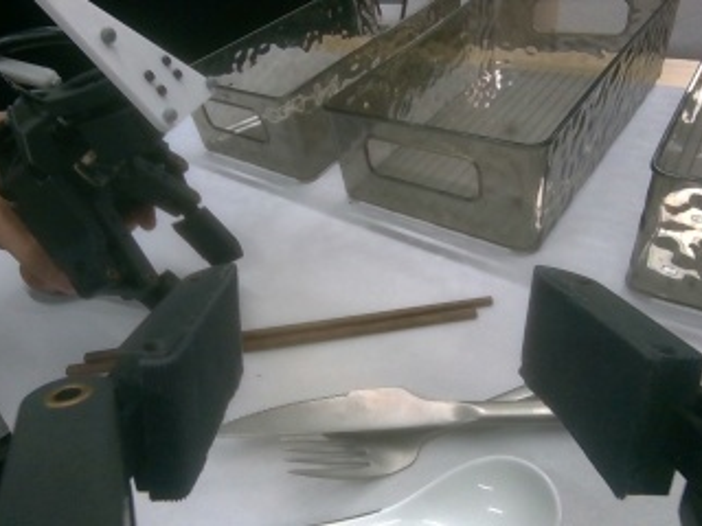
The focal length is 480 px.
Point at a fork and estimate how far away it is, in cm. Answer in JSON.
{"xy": [352, 454], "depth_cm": 21.7}
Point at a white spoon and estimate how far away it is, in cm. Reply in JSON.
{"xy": [496, 492], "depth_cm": 18.5}
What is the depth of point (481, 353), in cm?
24.7
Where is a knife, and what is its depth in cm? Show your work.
Pixel: (367, 410)
Edge pixels: (385, 388), (387, 430)
Span in the image = sqrt((387 - 385)**2 + (430 - 388)**2) = 42 px
Physical span ~ 1.9 cm
Depth = focal length * physical span / span in the image = 480 * 1.9 / 42 = 21.7 cm
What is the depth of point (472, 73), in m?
0.455
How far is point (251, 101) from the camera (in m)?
0.372
